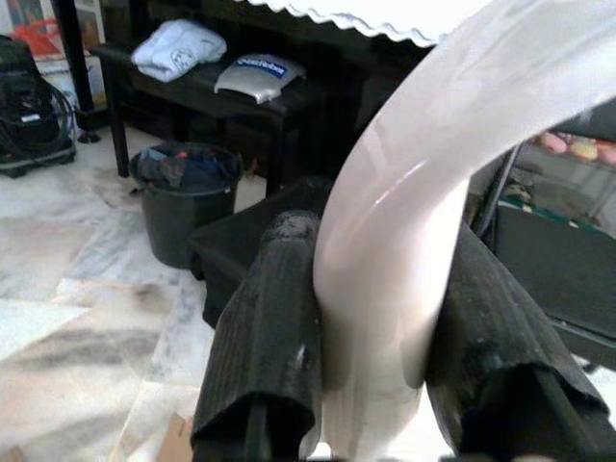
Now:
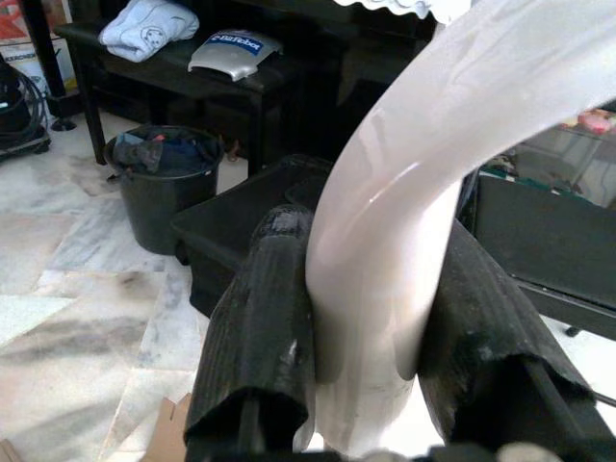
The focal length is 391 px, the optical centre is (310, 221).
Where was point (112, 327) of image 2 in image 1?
[125, 338]
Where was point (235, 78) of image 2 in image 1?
[259, 101]
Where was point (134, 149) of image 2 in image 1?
[157, 165]
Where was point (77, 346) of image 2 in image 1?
[90, 355]
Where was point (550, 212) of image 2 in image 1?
[568, 244]
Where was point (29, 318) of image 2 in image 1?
[45, 325]
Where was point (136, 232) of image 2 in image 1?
[153, 245]
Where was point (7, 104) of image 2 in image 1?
[39, 116]
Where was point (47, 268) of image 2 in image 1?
[65, 276]
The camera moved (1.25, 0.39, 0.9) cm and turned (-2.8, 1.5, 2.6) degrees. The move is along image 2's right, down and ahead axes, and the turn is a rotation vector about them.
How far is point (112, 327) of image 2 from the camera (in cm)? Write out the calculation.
Same point in image 1: (125, 338)
Lens distortion: small
Corrected for the turn = (125, 338) rotated by (2.8, -1.5, -2.6) degrees = (120, 327)
Shift in x = 120 - 112 = 8 px, too small to triangulate
Depth ~ 84.8 cm
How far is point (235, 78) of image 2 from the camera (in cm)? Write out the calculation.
Same point in image 1: (259, 101)
Lens distortion: small
Corrected for the turn = (259, 101) rotated by (2.8, -1.5, -2.6) degrees = (242, 82)
Shift in x = 242 - 235 = 7 px, too small to triangulate
Depth ~ 88.8 cm
